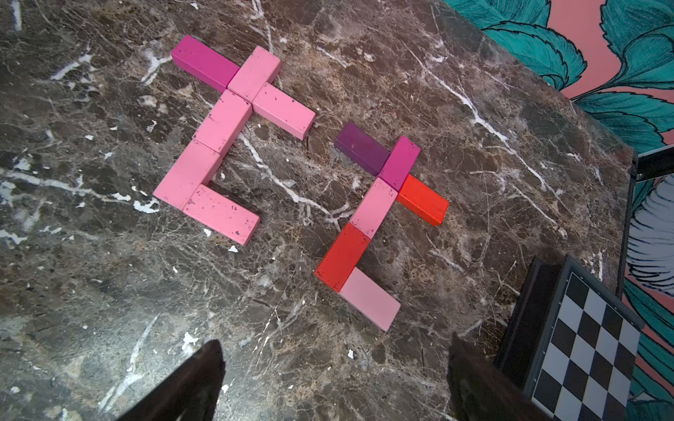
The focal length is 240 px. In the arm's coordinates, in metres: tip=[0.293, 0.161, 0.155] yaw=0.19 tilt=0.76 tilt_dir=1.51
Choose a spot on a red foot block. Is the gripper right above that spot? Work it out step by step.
Red foot block: at (333, 271)
Where the gripper would land: (301, 312)
Error right in the image ≈ 0.028 m
Error up in the image ≈ 0.036 m
Image right, in the arm's axes = (cos(yaw), sin(yaw)) = (cos(0.19), sin(0.19)) = (0.982, 0.189)
Image up, in the arm's axes = (-sin(yaw), cos(yaw)) = (-0.189, 0.982)
Move = error right * image right + error up * image up = 0.028 * (0.982, 0.189) + 0.036 * (-0.189, 0.982) = (0.021, 0.041) m
New position = tip + move = (0.293, 0.161) + (0.021, 0.041) = (0.314, 0.202) m
Distance to move = sqrt(0.021^2 + 0.041^2) = 0.046 m
Lined up (within 0.02 m)? 0.046 >= 0.02, so no
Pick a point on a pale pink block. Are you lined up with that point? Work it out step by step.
Pale pink block: at (363, 294)
Where the gripper would land: (301, 312)
Error right in the image ≈ 0.059 m
Error up in the image ≈ 0.016 m
Image right, in the arm's axes = (cos(yaw), sin(yaw)) = (cos(0.19), sin(0.19)) = (0.982, 0.189)
Image up, in the arm's axes = (-sin(yaw), cos(yaw)) = (-0.189, 0.982)
Move = error right * image right + error up * image up = 0.059 * (0.982, 0.189) + 0.016 * (-0.189, 0.982) = (0.055, 0.027) m
New position = tip + move = (0.293, 0.161) + (0.055, 0.027) = (0.348, 0.188) m
Distance to move = sqrt(0.055^2 + 0.027^2) = 0.061 m
Lined up (within 0.02 m)? 0.061 >= 0.02, so no
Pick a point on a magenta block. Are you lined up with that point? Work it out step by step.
Magenta block: at (195, 57)
Where the gripper would land: (301, 312)
Error right in the image ≈ -0.120 m
Error up in the image ≈ 0.232 m
Image right, in the arm's axes = (cos(yaw), sin(yaw)) = (cos(0.19), sin(0.19)) = (0.982, 0.189)
Image up, in the arm's axes = (-sin(yaw), cos(yaw)) = (-0.189, 0.982)
Move = error right * image right + error up * image up = -0.120 * (0.982, 0.189) + 0.232 * (-0.189, 0.982) = (-0.162, 0.205) m
New position = tip + move = (0.293, 0.161) + (-0.162, 0.205) = (0.131, 0.366) m
Distance to move = sqrt((-0.162)^2 + 0.205^2) = 0.261 m
Lined up (within 0.02 m)? 0.261 >= 0.02, so no
